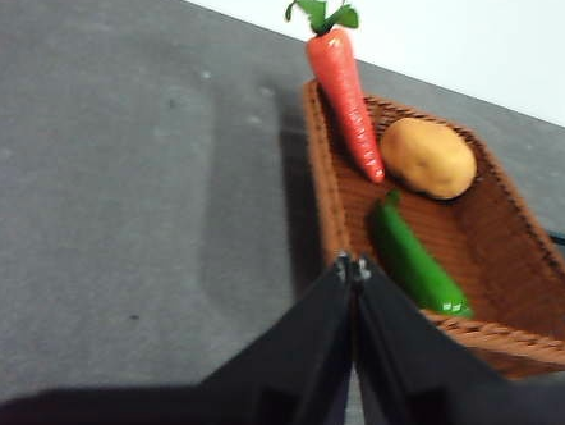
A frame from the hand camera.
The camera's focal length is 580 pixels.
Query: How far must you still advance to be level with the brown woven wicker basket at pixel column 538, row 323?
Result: It's 22.4 centimeters.
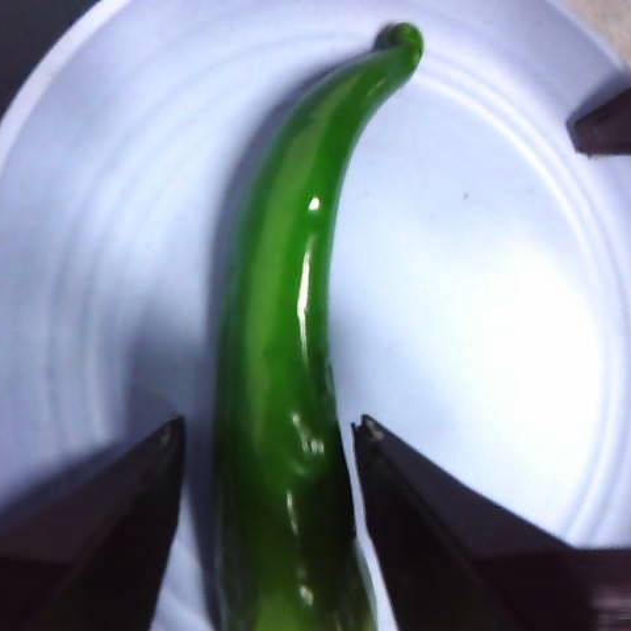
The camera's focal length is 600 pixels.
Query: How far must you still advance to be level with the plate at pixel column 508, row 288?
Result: It's 5.8 centimeters.
